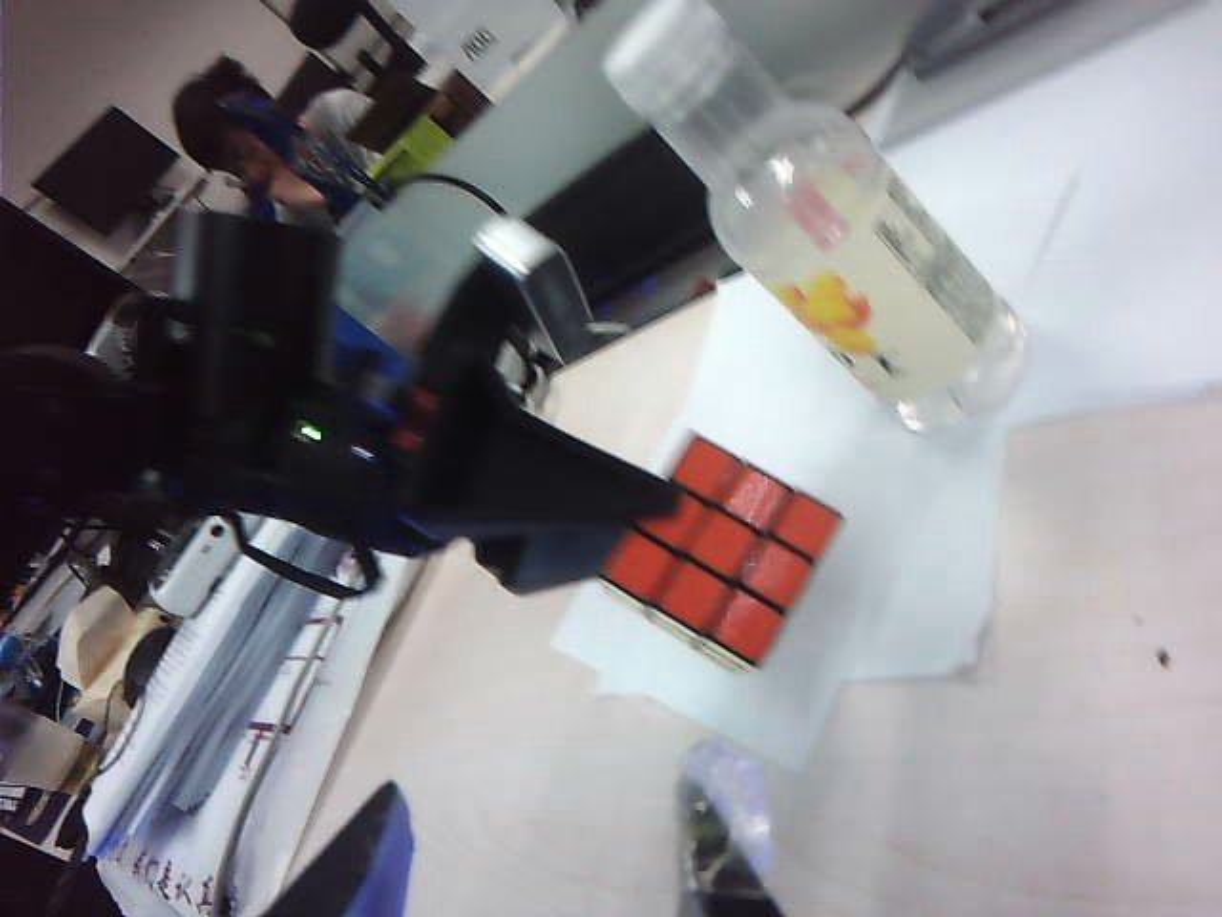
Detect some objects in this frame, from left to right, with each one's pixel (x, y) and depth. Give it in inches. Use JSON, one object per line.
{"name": "black monitor", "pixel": [52, 291], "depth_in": 55.0}
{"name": "black monitor", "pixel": [107, 174], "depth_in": 160.6}
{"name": "clear plastic bottle", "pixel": [800, 197], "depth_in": 11.9}
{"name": "white paper sheet", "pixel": [1089, 195], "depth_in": 15.3}

